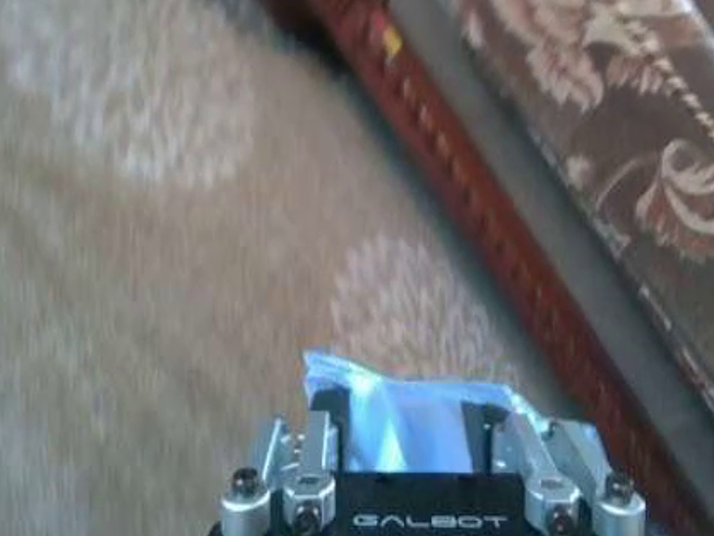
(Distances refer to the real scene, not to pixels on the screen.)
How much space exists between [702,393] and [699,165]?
24.3cm

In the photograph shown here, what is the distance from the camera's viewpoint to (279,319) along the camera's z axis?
0.651 meters

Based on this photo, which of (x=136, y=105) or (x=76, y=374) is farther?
(x=136, y=105)

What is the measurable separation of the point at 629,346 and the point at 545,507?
785 mm

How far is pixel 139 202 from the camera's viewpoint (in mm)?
581

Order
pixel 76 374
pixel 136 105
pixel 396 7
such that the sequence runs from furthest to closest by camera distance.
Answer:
pixel 396 7 → pixel 136 105 → pixel 76 374

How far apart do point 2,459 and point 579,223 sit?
70.0 centimetres

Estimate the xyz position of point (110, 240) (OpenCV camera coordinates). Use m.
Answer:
(-0.235, -0.021, 0.544)

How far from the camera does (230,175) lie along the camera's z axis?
2.265ft

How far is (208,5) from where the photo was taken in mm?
793

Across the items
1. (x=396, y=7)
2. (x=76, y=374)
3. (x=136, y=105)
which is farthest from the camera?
(x=396, y=7)

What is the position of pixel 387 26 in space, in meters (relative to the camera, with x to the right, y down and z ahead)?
(0.046, -0.267, 0.801)

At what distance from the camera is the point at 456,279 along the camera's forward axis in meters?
0.952

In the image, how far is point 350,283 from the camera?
2.501 feet

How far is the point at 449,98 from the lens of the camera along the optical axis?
31.90 inches

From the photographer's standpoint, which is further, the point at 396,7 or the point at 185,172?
the point at 396,7

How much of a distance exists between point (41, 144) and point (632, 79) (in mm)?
646

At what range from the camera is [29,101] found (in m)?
0.541

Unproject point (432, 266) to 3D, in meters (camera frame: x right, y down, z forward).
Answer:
(0.126, -0.004, 0.920)

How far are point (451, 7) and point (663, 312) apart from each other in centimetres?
41.3

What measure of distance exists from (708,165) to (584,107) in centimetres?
15.7

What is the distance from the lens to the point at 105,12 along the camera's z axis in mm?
655

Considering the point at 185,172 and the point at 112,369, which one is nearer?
the point at 112,369
